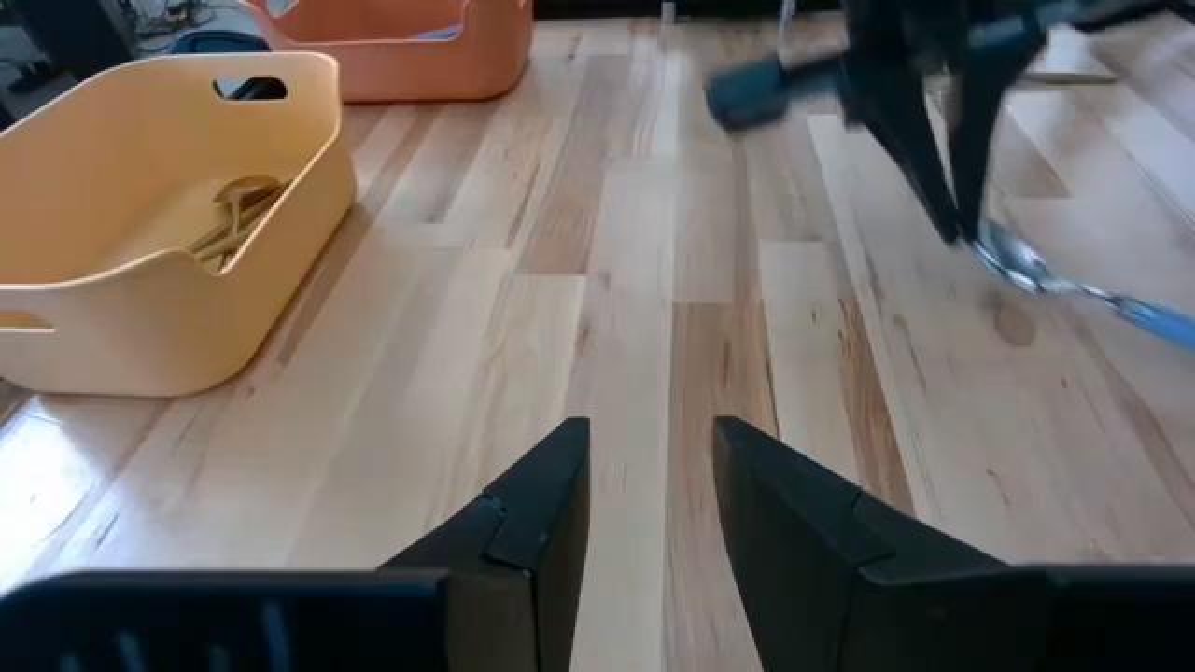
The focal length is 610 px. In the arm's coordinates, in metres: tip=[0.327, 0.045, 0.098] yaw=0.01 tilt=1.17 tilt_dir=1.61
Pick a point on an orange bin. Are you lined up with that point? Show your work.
Orange bin: pixel (159, 223)
Going straight down, the gripper lands at: (662, 665)
Offset right in the image ≈ -0.287 m
Offset up in the image ≈ 0.250 m
Image right, in the arm's axes = (cos(yaw), sin(yaw)) = (cos(0.01), sin(0.01)) = (1.000, 0.010)
Image up, in the arm's axes = (-sin(yaw), cos(yaw)) = (-0.010, 1.000)
Move = offset right * image right + offset up * image up = -0.287 * (1.000, 0.010) + 0.250 * (-0.010, 1.000) = (-0.289, 0.247) m
Goal = tip + move = (0.327, 0.045) + (-0.289, 0.247) = (0.038, 0.292) m
Length of the move = sqrt((-0.289)^2 + 0.247^2) = 0.380 m
Lined up (within 0.02 m)? 0.380 >= 0.02, so no
